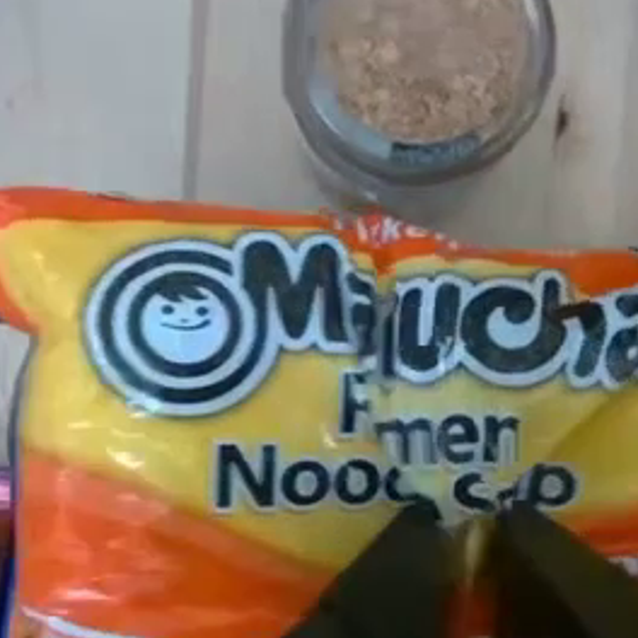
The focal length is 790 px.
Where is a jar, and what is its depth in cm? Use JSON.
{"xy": [421, 35], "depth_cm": 10.3}
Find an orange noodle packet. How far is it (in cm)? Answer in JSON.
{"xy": [308, 368], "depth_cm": 10.9}
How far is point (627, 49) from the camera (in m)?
0.161
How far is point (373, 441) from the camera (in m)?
0.110
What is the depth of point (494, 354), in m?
0.106
